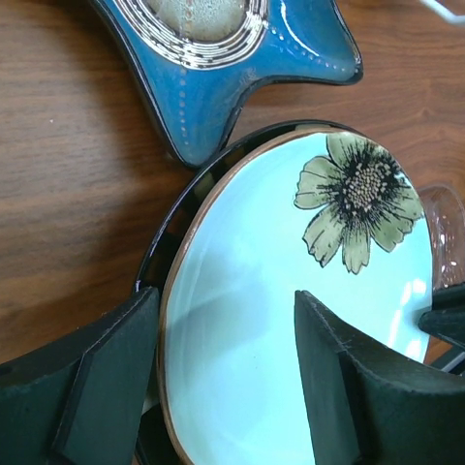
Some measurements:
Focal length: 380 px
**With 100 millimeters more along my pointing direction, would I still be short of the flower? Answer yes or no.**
No.

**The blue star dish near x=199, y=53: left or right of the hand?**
Left.

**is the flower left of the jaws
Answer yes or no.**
No.

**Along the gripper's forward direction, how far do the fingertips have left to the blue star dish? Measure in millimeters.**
~130 millimeters.

